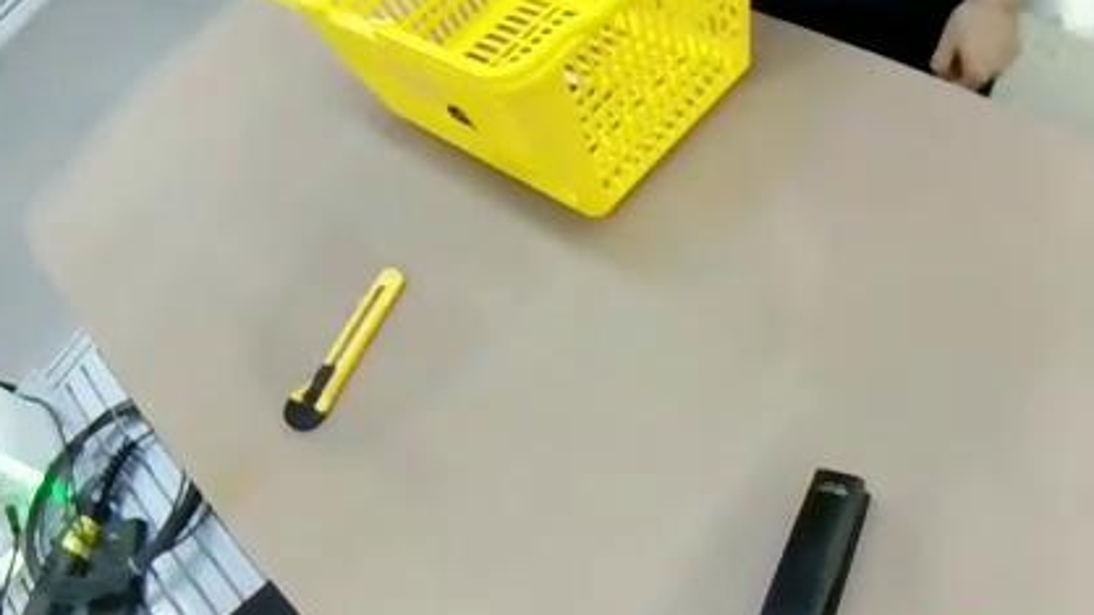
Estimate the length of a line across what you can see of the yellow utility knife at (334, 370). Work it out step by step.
True size ≈ 14.4 cm
Edge pixels: (292, 428), (404, 277)
Apparent size = √((404 - 292)² + (428 - 277)²) = 188 px
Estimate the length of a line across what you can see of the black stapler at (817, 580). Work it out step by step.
True size ≈ 3.8 cm
Edge pixels: (777, 567), (844, 589)
Apparent size = √((844 - 777)² + (589 - 567)²) = 71 px
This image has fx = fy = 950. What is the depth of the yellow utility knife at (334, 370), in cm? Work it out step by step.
Distance = focal length · true size / apparent size = 950 · 14.4 / 188 = 72.8 cm
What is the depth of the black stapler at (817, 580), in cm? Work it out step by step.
Distance = focal length · true size / apparent size = 950 · 3.8 / 71 = 50.8 cm
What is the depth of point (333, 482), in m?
0.645
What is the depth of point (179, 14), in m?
2.841
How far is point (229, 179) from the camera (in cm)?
85.5
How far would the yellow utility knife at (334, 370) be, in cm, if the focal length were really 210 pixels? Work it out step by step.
Distance = focal length · true size / apparent size = 210 · 14.4 / 188 = 16.1 cm
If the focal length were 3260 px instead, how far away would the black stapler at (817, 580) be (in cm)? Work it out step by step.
Distance = focal length · true size / apparent size = 3260 · 3.8 / 71 = 174.5 cm
